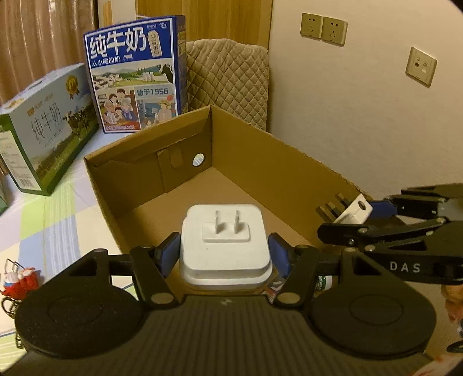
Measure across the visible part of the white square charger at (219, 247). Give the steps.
Physical size ≈ 5.4 cm
Opposite edges: (180, 248), (268, 247)
Size in the image = √((268 - 180)² + (248 - 247)²) = 88 px
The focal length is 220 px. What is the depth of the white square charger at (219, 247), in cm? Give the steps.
Distance = focal length × physical size / size in the image = 220 × 5.4 / 88 = 13.5 cm
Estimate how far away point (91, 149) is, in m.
0.46
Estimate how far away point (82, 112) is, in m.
0.43
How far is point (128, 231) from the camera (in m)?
0.30
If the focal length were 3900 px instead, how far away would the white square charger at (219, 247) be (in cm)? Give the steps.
Distance = focal length × physical size / size in the image = 3900 × 5.4 / 88 = 239.3 cm
